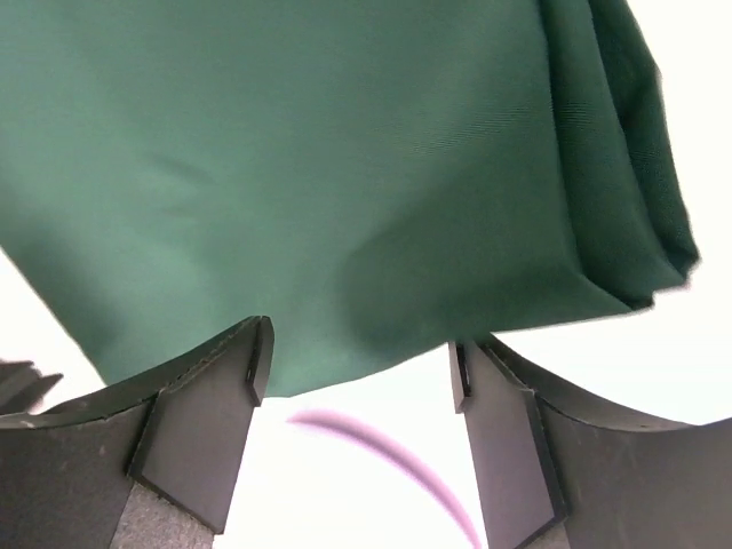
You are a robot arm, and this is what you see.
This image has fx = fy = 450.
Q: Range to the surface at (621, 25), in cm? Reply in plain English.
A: It's 12.5 cm away.
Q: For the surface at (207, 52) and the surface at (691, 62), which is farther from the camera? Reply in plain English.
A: That would be the surface at (207, 52).
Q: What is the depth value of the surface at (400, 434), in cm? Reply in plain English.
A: I'd estimate 26.4 cm.
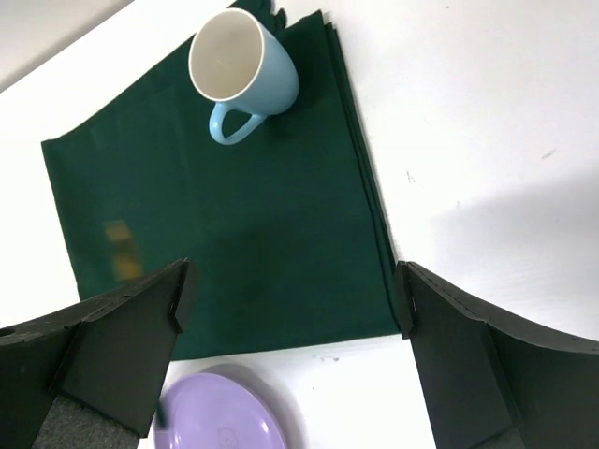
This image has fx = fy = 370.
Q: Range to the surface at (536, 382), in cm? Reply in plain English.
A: It's 6.1 cm away.
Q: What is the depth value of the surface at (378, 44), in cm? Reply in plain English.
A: I'd estimate 38.1 cm.
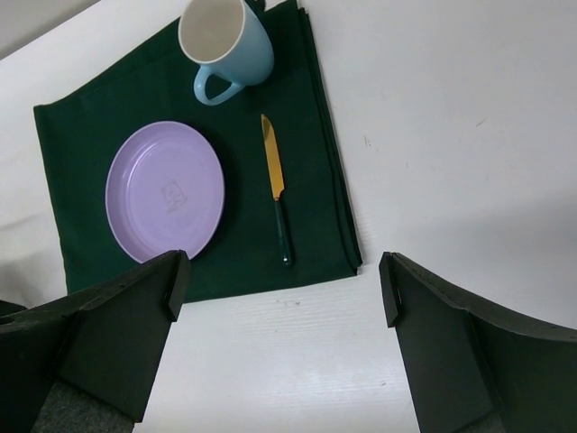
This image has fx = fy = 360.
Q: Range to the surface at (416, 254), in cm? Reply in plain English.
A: It's 39.2 cm away.
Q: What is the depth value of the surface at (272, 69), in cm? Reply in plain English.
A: I'd estimate 45.0 cm.
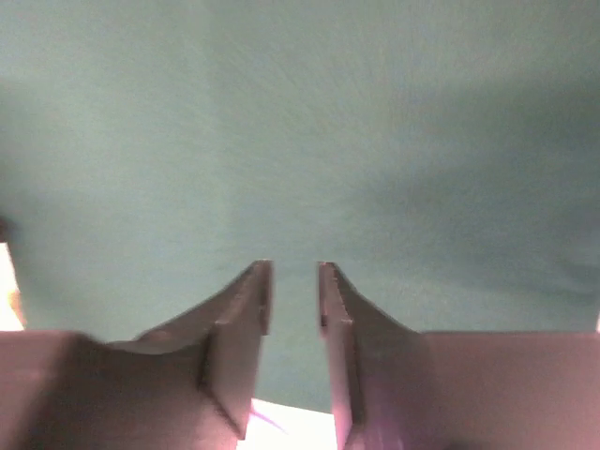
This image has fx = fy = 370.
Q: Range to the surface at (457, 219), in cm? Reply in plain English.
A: It's 21.4 cm away.
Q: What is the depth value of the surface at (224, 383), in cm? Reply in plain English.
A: I'd estimate 9.5 cm.
